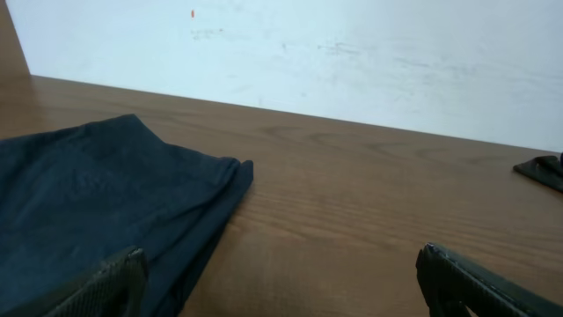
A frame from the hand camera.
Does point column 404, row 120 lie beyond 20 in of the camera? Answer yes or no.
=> Yes.
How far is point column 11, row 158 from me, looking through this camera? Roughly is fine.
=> Estimated at 0.30 m.
